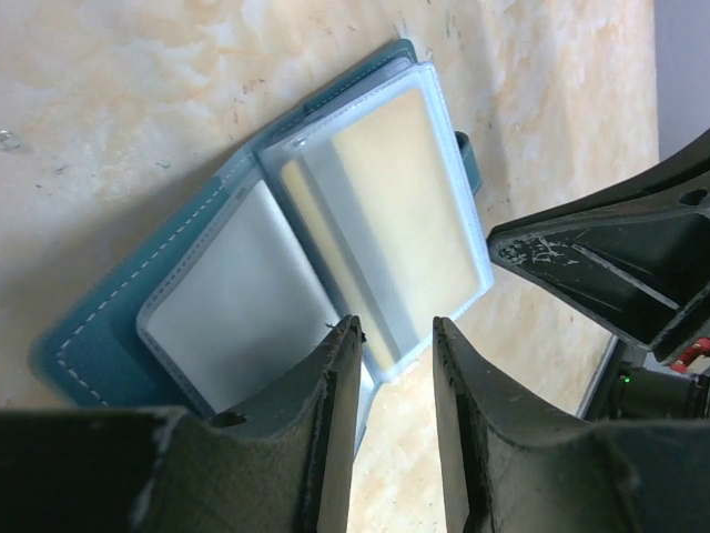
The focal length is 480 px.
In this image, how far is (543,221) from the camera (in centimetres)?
19.4

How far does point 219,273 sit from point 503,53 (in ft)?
0.62

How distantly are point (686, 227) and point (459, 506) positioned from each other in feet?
0.50

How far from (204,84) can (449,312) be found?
0.12 meters

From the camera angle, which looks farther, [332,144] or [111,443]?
[332,144]

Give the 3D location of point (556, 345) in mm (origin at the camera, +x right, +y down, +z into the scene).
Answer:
(141, 56, 325)

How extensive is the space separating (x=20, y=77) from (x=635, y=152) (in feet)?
1.54

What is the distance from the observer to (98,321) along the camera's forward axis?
110mm

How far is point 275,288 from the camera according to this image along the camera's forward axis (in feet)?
0.45

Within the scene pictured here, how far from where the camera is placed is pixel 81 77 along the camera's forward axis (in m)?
0.11

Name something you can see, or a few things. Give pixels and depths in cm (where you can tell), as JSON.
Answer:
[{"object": "tan card", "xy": [407, 212], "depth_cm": 16.2}, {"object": "clear sleeve", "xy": [307, 179]}]

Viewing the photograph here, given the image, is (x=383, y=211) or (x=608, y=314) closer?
(x=383, y=211)

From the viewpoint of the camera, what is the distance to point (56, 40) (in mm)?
104

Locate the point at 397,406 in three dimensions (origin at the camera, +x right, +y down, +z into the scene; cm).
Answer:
(1.8, 5.9, 20.0)

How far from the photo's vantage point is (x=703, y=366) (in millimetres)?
176

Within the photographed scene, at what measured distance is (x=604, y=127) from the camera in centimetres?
35.8

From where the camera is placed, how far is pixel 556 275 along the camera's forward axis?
0.20 meters

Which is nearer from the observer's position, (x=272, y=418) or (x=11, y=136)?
(x=272, y=418)
